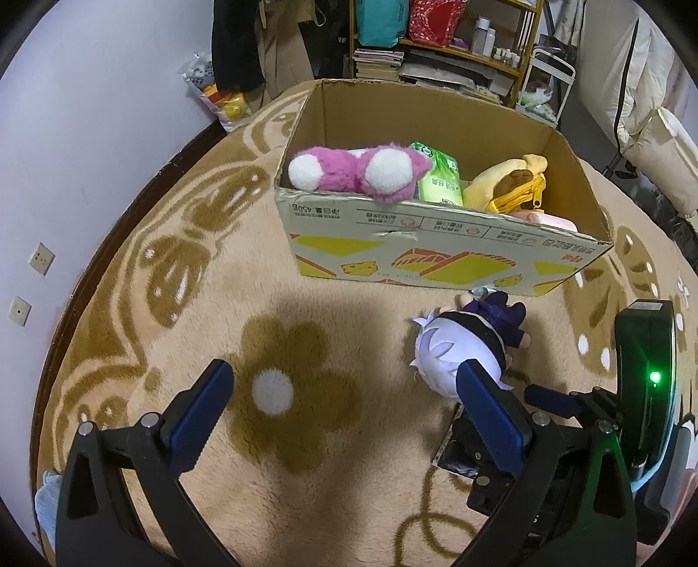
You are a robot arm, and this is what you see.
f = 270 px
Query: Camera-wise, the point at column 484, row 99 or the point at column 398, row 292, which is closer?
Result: The point at column 398, row 292, I think.
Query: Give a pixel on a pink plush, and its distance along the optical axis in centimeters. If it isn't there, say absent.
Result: column 349, row 172, 12.8 cm
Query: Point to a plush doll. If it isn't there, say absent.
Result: column 462, row 344
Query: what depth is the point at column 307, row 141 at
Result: 18.3 cm from the camera.
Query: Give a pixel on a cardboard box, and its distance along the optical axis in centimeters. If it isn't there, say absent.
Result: column 436, row 248, 16.6 cm
